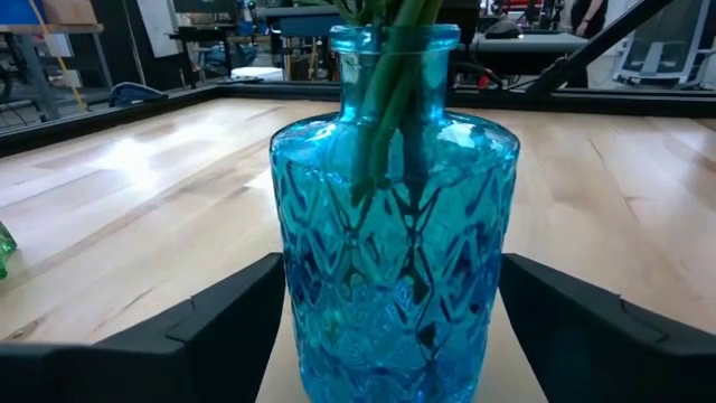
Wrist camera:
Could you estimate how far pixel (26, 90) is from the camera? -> Depth: 3093 millimeters.
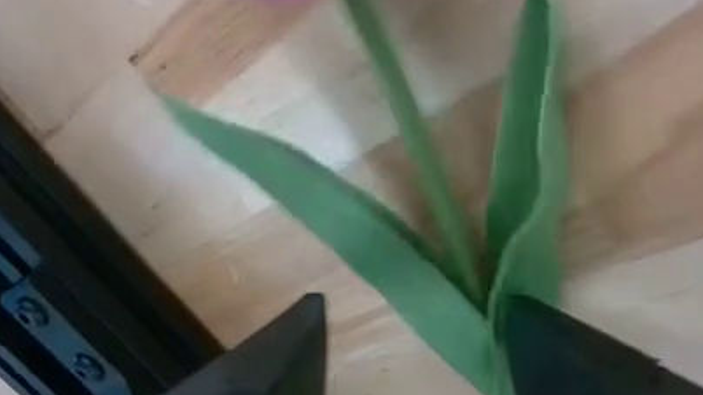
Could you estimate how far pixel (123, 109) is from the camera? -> Depth: 133 millimeters.
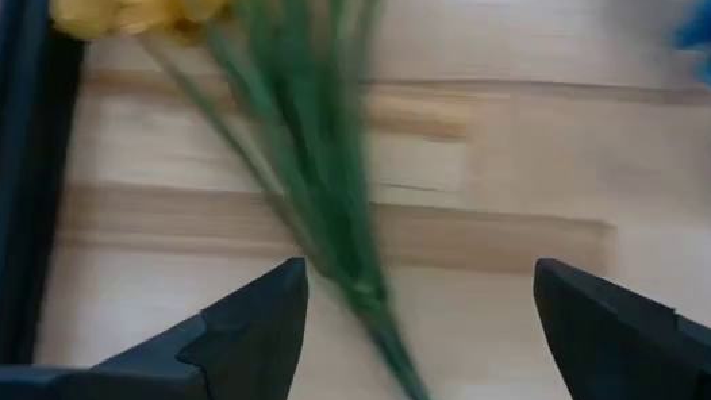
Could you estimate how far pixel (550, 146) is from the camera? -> Depth: 152 millimeters.
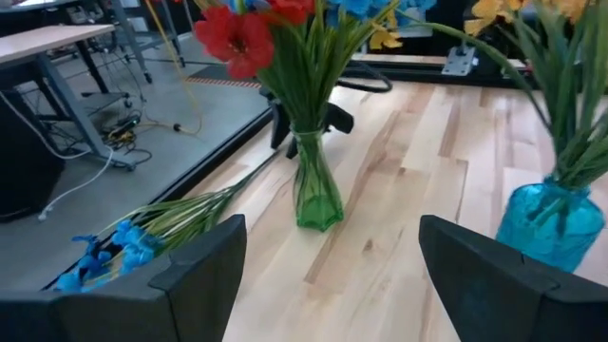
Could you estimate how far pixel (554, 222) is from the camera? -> Depth: 236 millimeters.
